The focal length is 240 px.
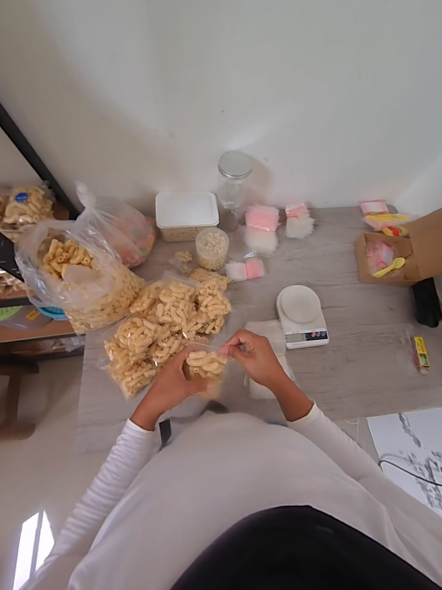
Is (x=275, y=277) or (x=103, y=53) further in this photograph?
(x=275, y=277)

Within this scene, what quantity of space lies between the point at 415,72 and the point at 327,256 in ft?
1.812

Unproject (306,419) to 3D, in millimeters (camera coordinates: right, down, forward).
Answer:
(136, 198, 386)

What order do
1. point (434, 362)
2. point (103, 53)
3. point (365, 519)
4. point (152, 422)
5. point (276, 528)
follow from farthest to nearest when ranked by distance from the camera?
point (434, 362), point (103, 53), point (152, 422), point (365, 519), point (276, 528)

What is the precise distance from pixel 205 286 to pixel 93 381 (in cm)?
37.1

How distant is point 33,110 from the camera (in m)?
0.509

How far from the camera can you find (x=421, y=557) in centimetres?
18.2

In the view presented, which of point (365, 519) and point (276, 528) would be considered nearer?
point (276, 528)

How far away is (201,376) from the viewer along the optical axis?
453mm

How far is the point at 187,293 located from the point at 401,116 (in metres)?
0.857

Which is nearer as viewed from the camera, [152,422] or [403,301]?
[152,422]

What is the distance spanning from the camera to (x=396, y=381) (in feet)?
2.230

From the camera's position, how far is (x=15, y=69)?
45.6cm

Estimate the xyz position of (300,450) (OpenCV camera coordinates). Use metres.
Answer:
(0.094, 0.182, 0.285)

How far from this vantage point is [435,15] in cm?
59.7

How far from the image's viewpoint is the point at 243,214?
0.798m

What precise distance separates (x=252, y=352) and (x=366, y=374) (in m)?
0.449

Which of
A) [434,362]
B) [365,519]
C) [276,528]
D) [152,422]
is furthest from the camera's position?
[434,362]

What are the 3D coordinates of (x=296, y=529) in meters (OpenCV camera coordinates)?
(0.055, 0.170, 0.176)

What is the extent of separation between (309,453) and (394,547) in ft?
0.333

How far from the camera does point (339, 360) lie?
680 millimetres

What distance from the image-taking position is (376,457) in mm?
1212

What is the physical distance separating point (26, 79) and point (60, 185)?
21.6 cm
